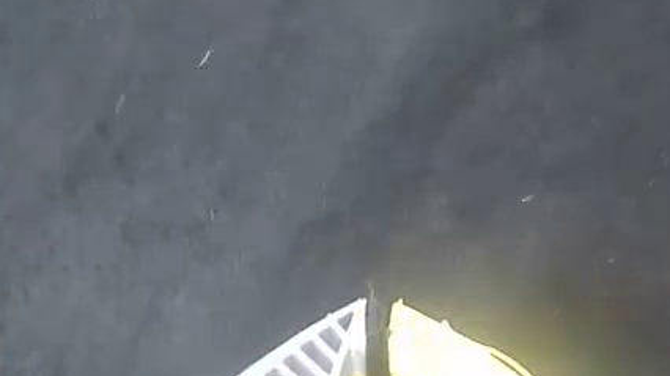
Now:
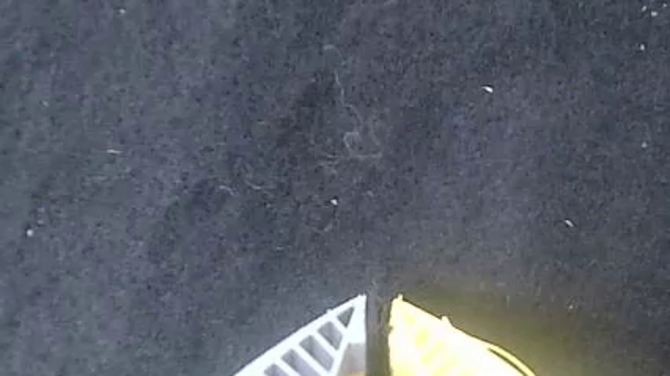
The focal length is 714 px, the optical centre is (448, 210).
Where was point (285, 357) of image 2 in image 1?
on the gripper
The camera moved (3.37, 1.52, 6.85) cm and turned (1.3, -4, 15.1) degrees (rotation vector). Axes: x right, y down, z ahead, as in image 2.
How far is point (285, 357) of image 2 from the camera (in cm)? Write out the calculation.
Same point in image 1: it moves with the camera, so can't triangulate
Depth by eye ≈ 10.8 cm
